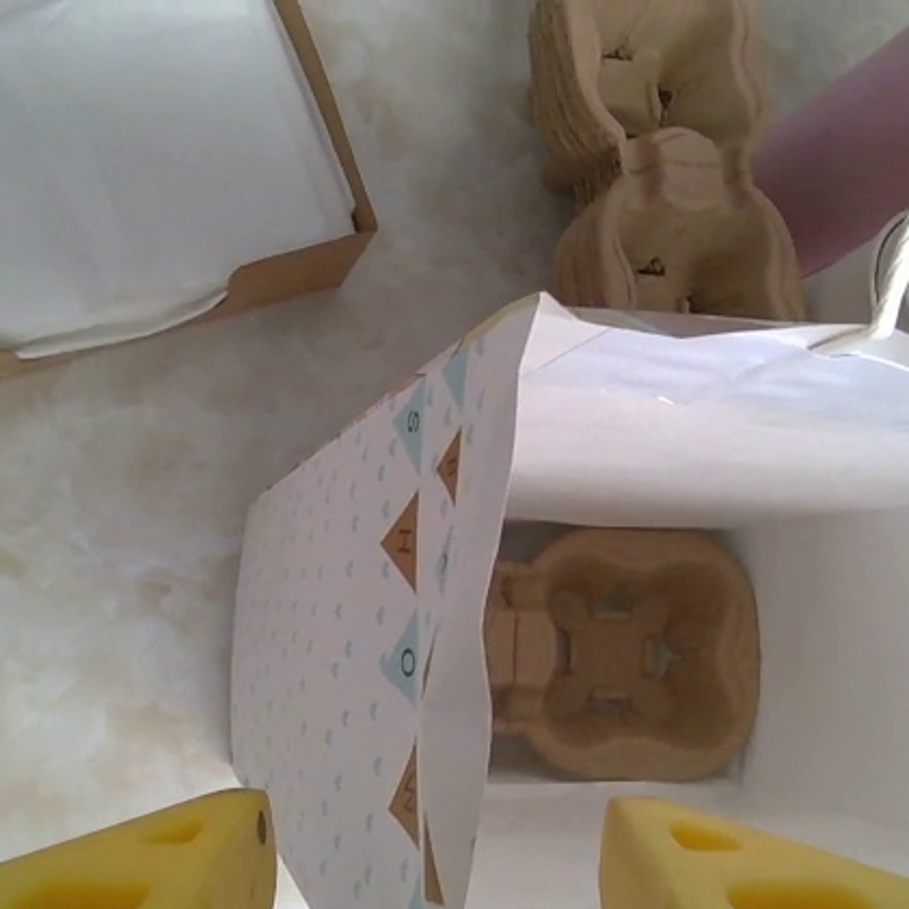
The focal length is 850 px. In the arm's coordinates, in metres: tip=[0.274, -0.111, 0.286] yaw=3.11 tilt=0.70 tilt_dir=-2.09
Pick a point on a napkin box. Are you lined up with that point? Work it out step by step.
Napkin box: pixel (37, 173)
Where the gripper would land if lowered straight down: (192, 699)
Error right in the image: about -0.069 m
Error up in the image: about 0.189 m
Image right, in the arm's axes = (cos(yaw), sin(yaw)) = (cos(3.11), sin(3.11)) = (-1.000, 0.032)
Image up, in the arm's axes = (-sin(yaw), cos(yaw)) = (-0.032, -1.000)
Move = error right * image right + error up * image up = -0.069 * (-1.000, 0.032) + 0.189 * (-0.032, -1.000) = (0.063, -0.191) m
Goal = tip + move = (0.274, -0.111) + (0.063, -0.191) = (0.337, -0.302) m
Distance to move = sqrt(0.063^2 + (-0.191)^2) = 0.201 m
Lined up (within 0.02 m)? 0.201 >= 0.02, so no
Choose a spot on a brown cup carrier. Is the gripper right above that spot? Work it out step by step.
Brown cup carrier: pixel (620, 659)
Where the gripper would land if lowered straight down: (192, 699)
Error right in the image: about 0.187 m
Error up in the image: about 0.018 m
Image right, in the arm's axes = (cos(yaw), sin(yaw)) = (cos(3.11), sin(3.11)) = (-1.000, 0.032)
Image up, in the arm's axes = (-sin(yaw), cos(yaw)) = (-0.032, -1.000)
Move = error right * image right + error up * image up = 0.187 * (-1.000, 0.032) + 0.018 * (-0.032, -1.000) = (-0.188, -0.012) m
Goal = tip + move = (0.274, -0.111) + (-0.188, -0.012) = (0.086, -0.123) m
Distance to move = sqrt((-0.188)^2 + (-0.012)^2) = 0.188 m
Lined up (within 0.02 m)? 0.188 >= 0.02, so no
